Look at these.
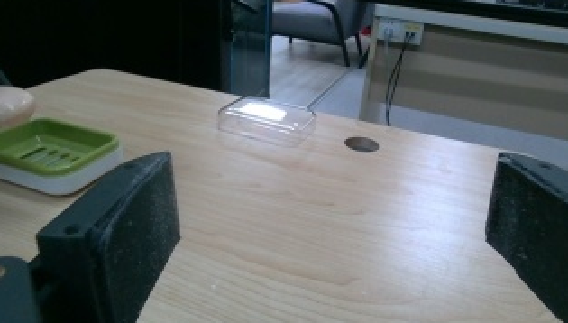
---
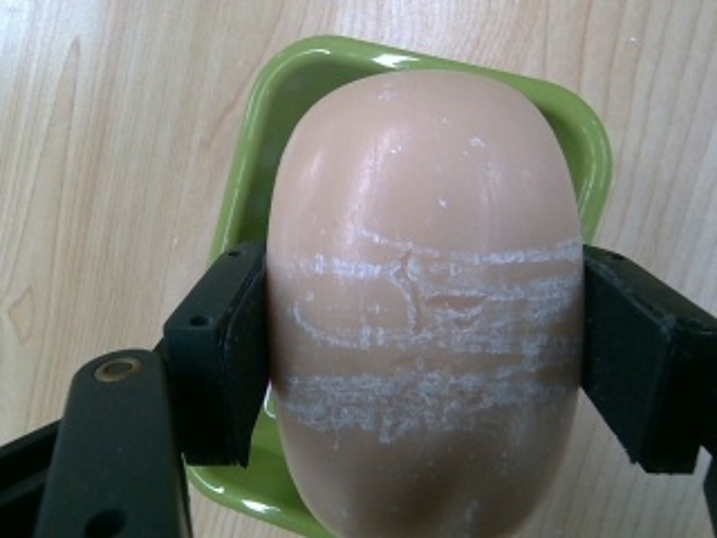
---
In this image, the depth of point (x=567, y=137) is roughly 0.112 m.
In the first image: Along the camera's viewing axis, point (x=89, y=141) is 0.450 m out.
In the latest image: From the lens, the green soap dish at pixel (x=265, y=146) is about 0.123 m away.
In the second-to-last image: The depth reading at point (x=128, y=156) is 0.473 m.
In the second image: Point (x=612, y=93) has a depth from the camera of 0.140 m.
